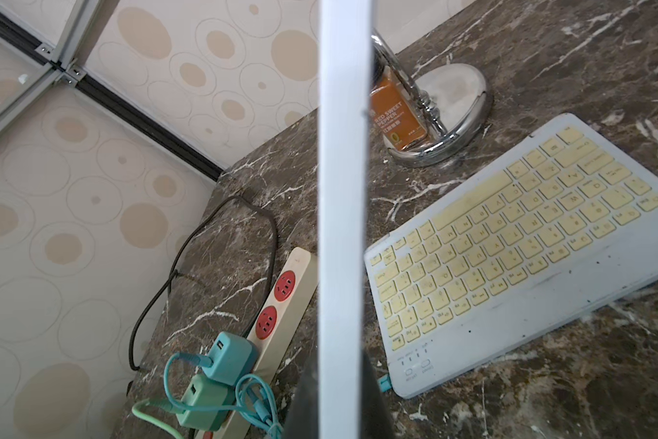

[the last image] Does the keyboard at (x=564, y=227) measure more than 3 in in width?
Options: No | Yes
Yes
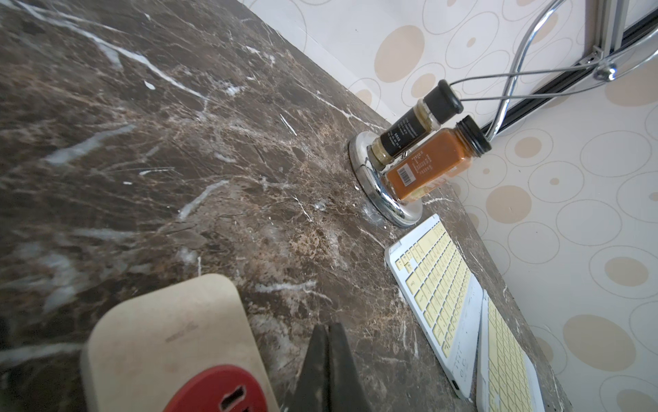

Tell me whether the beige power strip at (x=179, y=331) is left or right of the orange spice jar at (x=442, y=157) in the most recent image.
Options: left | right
left
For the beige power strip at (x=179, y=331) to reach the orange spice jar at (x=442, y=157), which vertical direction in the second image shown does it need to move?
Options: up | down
up
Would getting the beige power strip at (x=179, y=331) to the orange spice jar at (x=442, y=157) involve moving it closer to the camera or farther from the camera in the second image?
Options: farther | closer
farther
